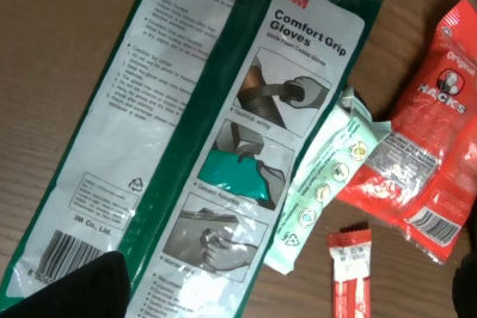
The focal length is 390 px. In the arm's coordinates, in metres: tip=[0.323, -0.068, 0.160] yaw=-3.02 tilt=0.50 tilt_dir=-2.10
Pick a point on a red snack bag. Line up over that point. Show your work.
Red snack bag: at (462, 114)
Where the gripper would land: (212, 180)
Error right in the image: about 0.165 m
Error up in the image: about 0.040 m
Image right, in the arm's axes = (cos(yaw), sin(yaw)) = (cos(-3.02), sin(-3.02)) = (-0.993, -0.121)
Image up, in the arm's axes = (-sin(yaw), cos(yaw)) = (0.121, -0.993)
Move = error right * image right + error up * image up = 0.165 * (-0.993, -0.121) + 0.040 * (0.121, -0.993) = (-0.159, -0.060) m
New position = tip + move = (0.323, -0.068) + (-0.159, -0.060) = (0.164, -0.128) m
Length of the move = sqrt((-0.159)^2 + (-0.060)^2) = 0.170 m
Lined up before the move (within 0.02 m)? 0.170 >= 0.02, so no
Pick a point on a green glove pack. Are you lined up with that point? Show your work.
Green glove pack: at (242, 40)
Where the gripper would land: (212, 180)
Error right in the image: about 0.018 m
Error up in the image: about 0.083 m
Image right, in the arm's axes = (cos(yaw), sin(yaw)) = (cos(-3.02), sin(-3.02)) = (-0.993, -0.121)
Image up, in the arm's axes = (-sin(yaw), cos(yaw)) = (0.121, -0.993)
Move = error right * image right + error up * image up = 0.018 * (-0.993, -0.121) + 0.083 * (0.121, -0.993) = (-0.008, -0.085) m
New position = tip + move = (0.323, -0.068) + (-0.008, -0.085) = (0.315, -0.153) m
Length of the move = sqrt((-0.008)^2 + (-0.085)^2) = 0.085 m
Lined up (within 0.02 m)? 0.085 >= 0.02, so no
